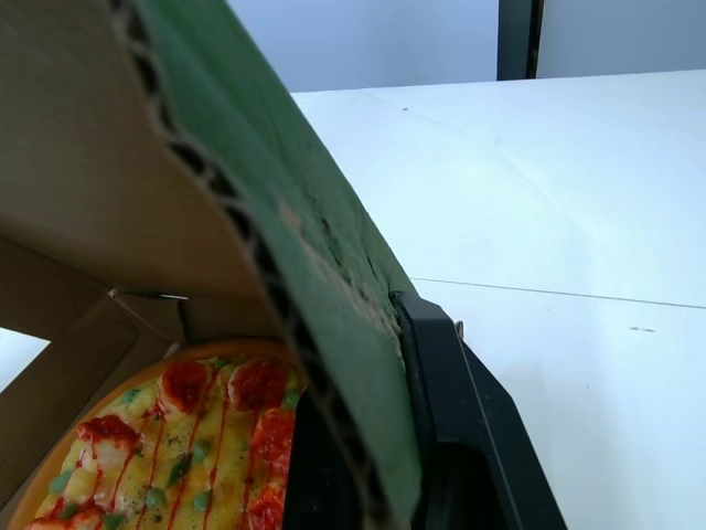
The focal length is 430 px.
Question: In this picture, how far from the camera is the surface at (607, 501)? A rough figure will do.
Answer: around 194 mm

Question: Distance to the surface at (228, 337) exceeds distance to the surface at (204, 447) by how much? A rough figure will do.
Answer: around 61 mm

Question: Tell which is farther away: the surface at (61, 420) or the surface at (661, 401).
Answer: the surface at (61, 420)

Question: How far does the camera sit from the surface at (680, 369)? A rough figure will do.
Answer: around 231 mm

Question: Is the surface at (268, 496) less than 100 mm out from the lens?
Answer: no

